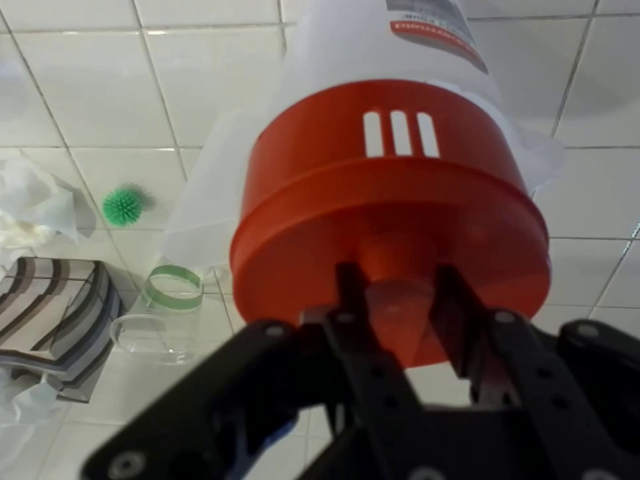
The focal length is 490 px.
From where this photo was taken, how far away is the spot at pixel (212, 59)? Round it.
40 cm
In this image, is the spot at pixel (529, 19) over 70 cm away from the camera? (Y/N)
N
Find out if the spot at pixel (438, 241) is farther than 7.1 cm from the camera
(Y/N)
Y
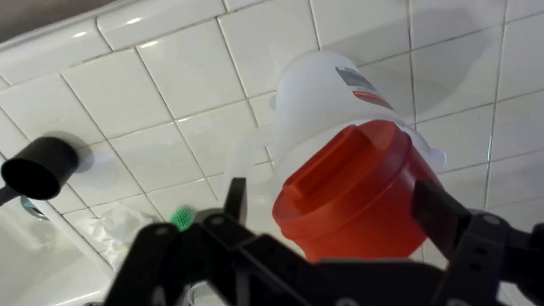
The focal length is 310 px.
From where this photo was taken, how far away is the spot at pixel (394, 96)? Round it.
44 cm
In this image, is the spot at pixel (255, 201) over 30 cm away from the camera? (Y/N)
Y
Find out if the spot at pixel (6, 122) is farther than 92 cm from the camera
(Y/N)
N
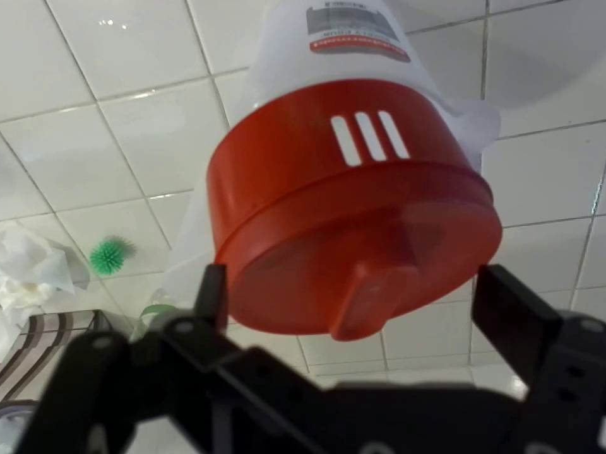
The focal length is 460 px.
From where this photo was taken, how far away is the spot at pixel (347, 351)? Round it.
65 cm
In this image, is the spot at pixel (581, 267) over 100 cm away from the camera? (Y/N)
N
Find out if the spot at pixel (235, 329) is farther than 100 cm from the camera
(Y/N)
N
